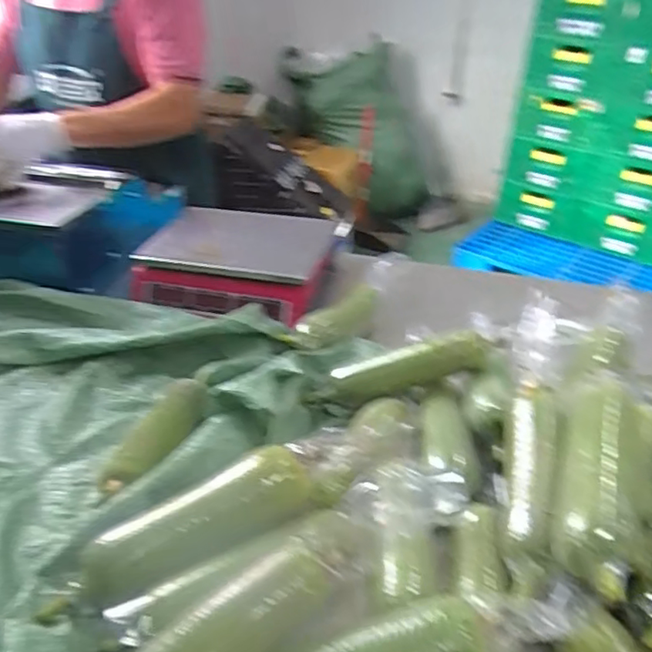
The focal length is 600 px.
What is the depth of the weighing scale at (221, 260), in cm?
107.8
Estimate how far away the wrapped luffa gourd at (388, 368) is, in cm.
79.4
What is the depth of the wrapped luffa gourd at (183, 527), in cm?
60.0
